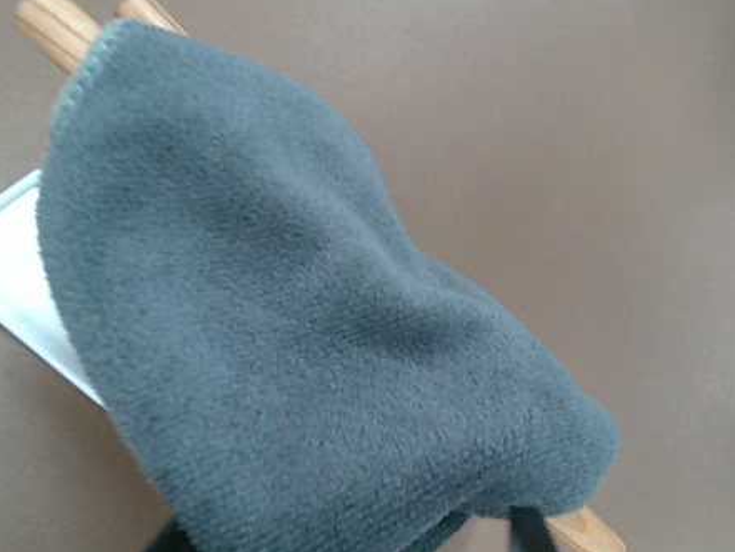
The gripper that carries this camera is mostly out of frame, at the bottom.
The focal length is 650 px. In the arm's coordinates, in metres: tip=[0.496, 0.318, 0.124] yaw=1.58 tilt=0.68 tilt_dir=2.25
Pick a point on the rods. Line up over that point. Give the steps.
Rods: pixel (65, 19)
Where the gripper would land: (361, 530)
Error right in the picture: about -0.083 m
Error up in the picture: about 0.122 m
Picture right, in the arm's axes = (cos(yaw), sin(yaw)) = (cos(1.58), sin(1.58)) = (-0.009, 1.000)
Picture up, in the arm's axes = (-sin(yaw), cos(yaw)) = (-1.000, -0.009)
Move = error right * picture right + error up * picture up = -0.083 * (-0.009, 1.000) + 0.122 * (-1.000, -0.009) = (-0.121, -0.084) m
New position = tip + move = (0.496, 0.318) + (-0.121, -0.084) = (0.375, 0.234) m
Distance to move = sqrt((-0.121)^2 + (-0.084)^2) = 0.147 m
Lined up before the move (within 0.02 m)? 0.147 >= 0.02, so no
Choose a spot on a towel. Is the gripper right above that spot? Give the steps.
Towel: pixel (299, 362)
Where the gripper would land: (361, 530)
Error right in the picture: about -0.030 m
Error up in the picture: about 0.035 m
Picture right, in the arm's axes = (cos(yaw), sin(yaw)) = (cos(1.58), sin(1.58)) = (-0.009, 1.000)
Picture up, in the arm's axes = (-sin(yaw), cos(yaw)) = (-1.000, -0.009)
Move = error right * picture right + error up * picture up = -0.030 * (-0.009, 1.000) + 0.035 * (-1.000, -0.009) = (-0.035, -0.030) m
New position = tip + move = (0.496, 0.318) + (-0.035, -0.030) = (0.461, 0.288) m
Distance to move = sqrt((-0.035)^2 + (-0.030)^2) = 0.046 m
Lined up (within 0.02 m)? 0.046 >= 0.02, so no
